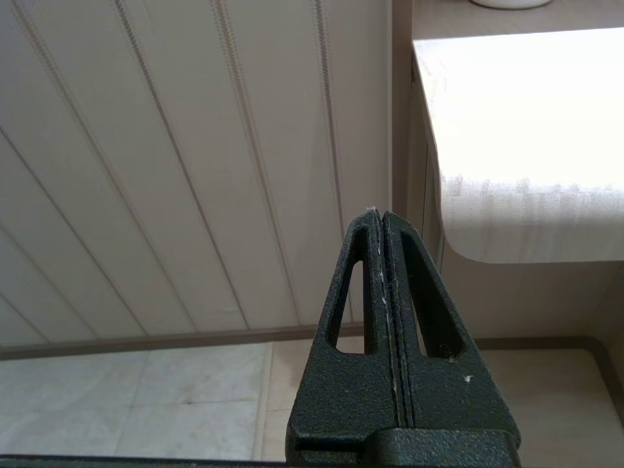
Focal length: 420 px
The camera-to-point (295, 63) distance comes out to 601 mm.
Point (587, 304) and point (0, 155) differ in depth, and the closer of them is point (0, 155).
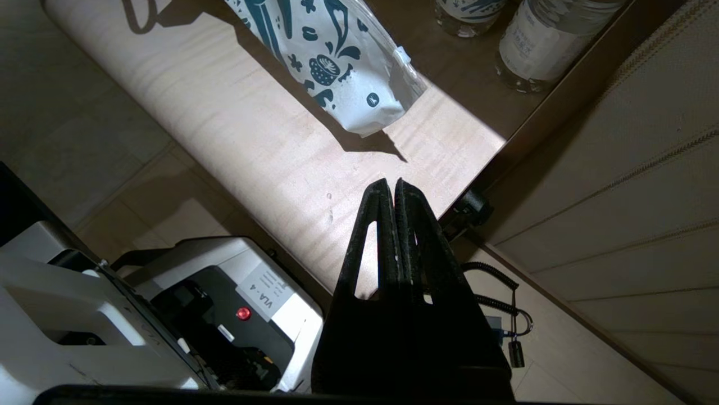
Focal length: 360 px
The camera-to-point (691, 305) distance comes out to 690 mm.
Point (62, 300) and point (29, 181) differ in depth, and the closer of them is point (62, 300).
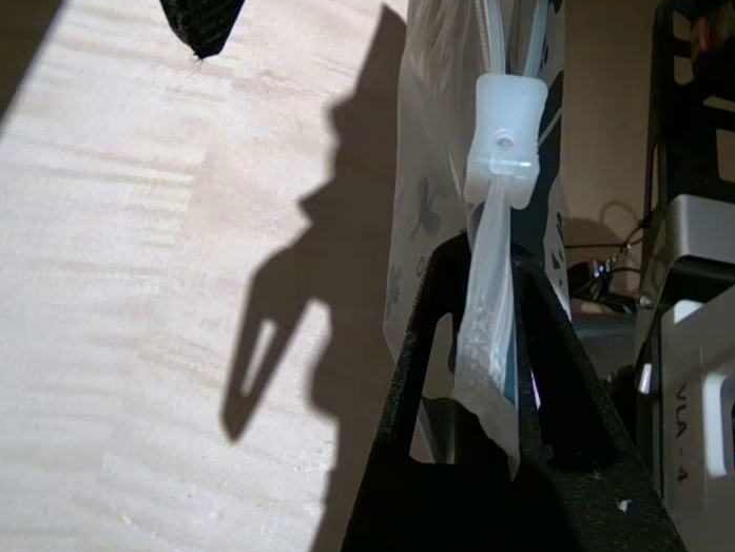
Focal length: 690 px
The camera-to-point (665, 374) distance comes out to 454 mm.
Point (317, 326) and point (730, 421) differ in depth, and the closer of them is point (317, 326).
